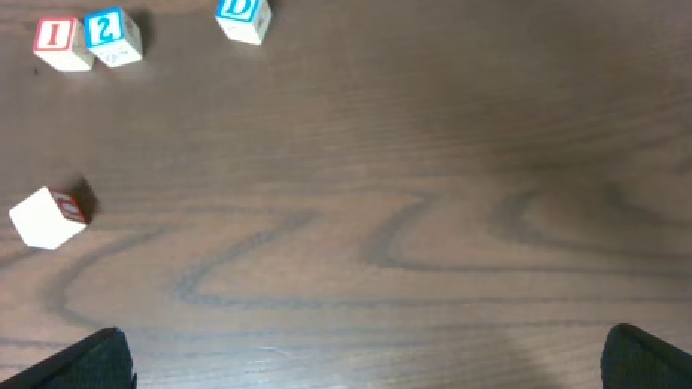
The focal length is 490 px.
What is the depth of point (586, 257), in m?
0.331
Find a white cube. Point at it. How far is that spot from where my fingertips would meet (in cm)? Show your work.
Where the fingertips would meet: pixel (358, 366), depth ≈ 9.5 cm
White cube: pixel (46, 215), depth ≈ 33.6 cm
Forward = object depth - fingertip depth = 33.6 - 9.5 = 24.1 cm
Right of the fingertips ≈ -21.8 cm
Down from the fingertips ≈ -1.6 cm
Straight-line distance = sqrt(forward^2 + right^2 + down^2) = sqrt(24.1^2 + (-21.8)^2 + (-1.6)^2) = 32.5 cm
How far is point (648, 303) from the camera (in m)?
0.321
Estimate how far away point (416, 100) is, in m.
0.368
